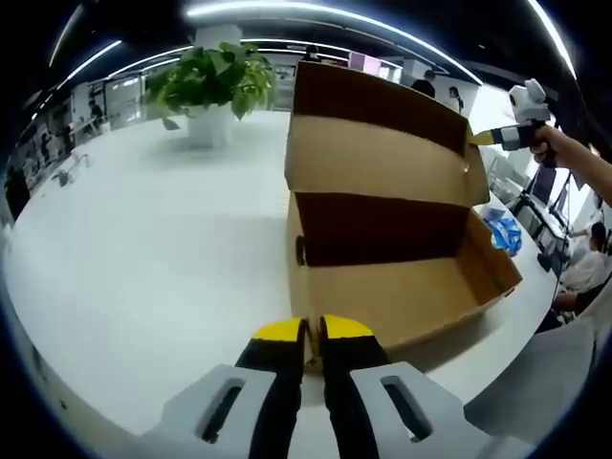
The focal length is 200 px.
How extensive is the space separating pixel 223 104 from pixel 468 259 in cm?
60.6

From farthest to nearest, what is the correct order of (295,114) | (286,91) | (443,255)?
1. (286,91)
2. (443,255)
3. (295,114)

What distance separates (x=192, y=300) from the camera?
0.180 meters

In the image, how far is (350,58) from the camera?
7.619ft

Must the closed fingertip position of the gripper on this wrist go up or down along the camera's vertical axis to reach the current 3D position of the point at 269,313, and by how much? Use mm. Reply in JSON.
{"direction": "down", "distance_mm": 37}

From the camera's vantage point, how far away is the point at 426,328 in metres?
0.181

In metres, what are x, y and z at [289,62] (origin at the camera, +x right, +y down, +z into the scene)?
(-0.678, -4.622, 4.240)

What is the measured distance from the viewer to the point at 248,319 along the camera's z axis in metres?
0.181

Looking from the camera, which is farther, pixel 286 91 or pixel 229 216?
pixel 286 91

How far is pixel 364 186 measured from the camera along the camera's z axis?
0.709 ft

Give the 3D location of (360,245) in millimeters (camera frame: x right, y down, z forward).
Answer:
(59, 22, 245)

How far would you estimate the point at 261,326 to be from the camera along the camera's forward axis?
179 millimetres

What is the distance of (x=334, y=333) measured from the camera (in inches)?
3.40

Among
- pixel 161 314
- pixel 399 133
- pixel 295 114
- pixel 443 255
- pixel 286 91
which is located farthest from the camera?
pixel 286 91

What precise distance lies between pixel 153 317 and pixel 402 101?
410 mm

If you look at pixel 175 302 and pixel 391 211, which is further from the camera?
pixel 391 211

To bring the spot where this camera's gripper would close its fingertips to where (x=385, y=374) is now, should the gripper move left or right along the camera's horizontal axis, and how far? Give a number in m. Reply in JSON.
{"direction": "right", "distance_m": 0.028}

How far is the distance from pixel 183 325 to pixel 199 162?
0.383 meters

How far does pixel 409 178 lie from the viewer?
23.5 cm

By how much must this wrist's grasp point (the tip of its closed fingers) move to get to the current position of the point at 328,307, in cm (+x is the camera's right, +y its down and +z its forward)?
(1.8, 3.2, 7.3)

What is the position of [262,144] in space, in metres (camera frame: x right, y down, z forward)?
(-0.143, -0.232, 0.521)

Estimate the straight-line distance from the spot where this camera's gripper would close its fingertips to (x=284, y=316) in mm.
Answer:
83

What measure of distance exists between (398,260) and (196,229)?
287mm

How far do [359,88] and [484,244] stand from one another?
290mm

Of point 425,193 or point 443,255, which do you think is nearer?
point 425,193

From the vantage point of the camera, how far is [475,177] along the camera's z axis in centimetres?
24.8

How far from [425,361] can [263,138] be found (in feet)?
2.136
